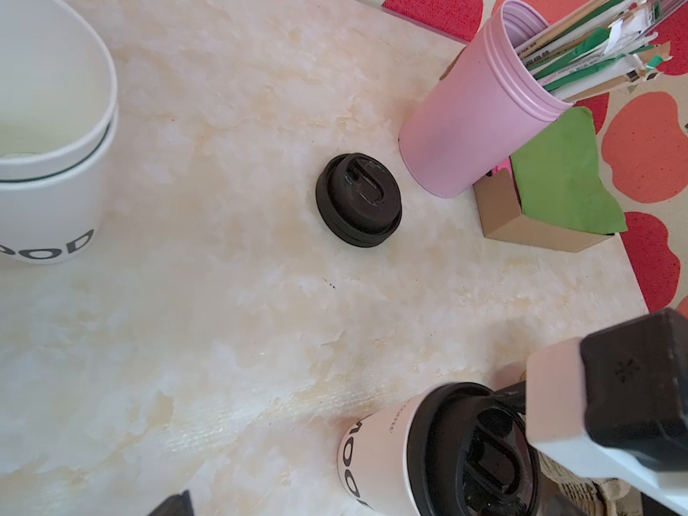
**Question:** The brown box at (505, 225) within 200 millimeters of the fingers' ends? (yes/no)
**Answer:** no

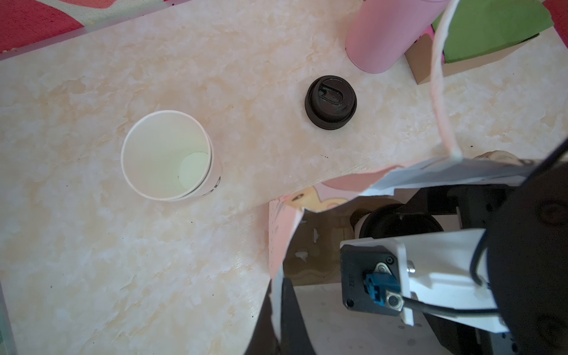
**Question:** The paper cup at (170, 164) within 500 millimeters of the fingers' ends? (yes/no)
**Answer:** yes

